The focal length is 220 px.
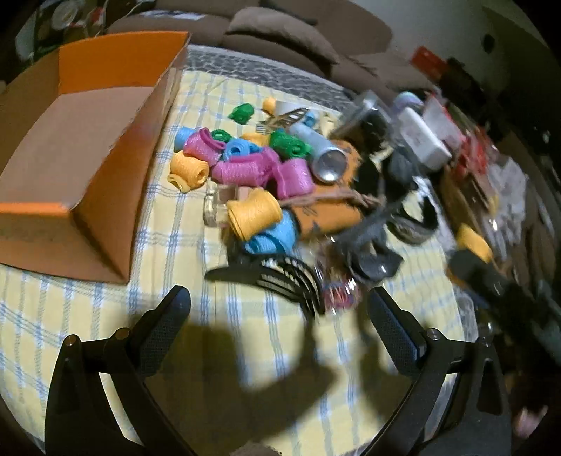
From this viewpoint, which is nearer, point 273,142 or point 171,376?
point 171,376

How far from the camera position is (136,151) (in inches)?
4.17

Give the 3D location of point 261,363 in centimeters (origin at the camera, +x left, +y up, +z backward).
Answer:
(1.2, -9.9, -13.4)

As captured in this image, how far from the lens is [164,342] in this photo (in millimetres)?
73

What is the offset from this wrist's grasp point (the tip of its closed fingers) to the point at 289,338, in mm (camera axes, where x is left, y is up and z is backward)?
(-9, -52, -21)

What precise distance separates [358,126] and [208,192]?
187 millimetres

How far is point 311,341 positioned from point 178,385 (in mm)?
108

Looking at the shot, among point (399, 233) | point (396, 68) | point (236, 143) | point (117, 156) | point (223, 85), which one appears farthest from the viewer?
point (396, 68)

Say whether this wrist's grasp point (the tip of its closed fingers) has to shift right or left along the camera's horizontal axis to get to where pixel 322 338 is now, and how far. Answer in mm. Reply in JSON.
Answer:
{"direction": "right", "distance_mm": 37}

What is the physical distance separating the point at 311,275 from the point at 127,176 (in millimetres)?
154

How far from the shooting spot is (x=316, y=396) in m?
0.131

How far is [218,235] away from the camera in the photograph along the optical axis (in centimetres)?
17.2

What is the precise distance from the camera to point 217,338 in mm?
132

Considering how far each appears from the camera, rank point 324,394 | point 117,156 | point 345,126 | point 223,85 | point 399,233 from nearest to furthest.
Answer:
point 117,156
point 324,394
point 345,126
point 399,233
point 223,85

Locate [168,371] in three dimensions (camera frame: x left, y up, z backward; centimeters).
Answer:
(7.3, -9.5, -10.6)

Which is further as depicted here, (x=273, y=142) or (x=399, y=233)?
(x=399, y=233)

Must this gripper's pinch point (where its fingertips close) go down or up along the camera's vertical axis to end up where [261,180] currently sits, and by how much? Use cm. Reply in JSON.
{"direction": "up", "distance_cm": 7.2}

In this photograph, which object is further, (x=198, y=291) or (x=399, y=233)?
(x=399, y=233)

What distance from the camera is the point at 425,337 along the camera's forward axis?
6.1 centimetres

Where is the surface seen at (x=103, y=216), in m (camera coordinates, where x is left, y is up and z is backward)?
(0.079, 0.004, -0.074)

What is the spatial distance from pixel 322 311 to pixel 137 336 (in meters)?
0.141

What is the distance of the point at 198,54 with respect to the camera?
0.355 metres

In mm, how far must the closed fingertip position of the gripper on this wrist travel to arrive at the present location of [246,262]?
33

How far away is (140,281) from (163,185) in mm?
87

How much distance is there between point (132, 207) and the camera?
0.120 m

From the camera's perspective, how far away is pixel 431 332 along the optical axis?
62 mm

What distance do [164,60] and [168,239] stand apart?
0.260m
